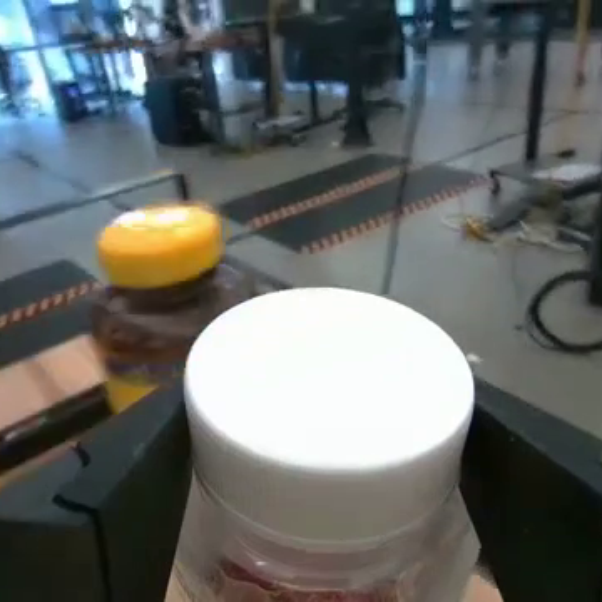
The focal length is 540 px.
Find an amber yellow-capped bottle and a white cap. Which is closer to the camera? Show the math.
Amber yellow-capped bottle: at (173, 286), depth ≈ 20.4 cm
White cap: at (330, 377), depth ≈ 9.1 cm
Compare the depths: 9.1 < 20.4
Closer to the camera: white cap
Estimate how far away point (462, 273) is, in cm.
220.5
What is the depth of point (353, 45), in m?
3.689
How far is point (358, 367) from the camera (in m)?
0.093
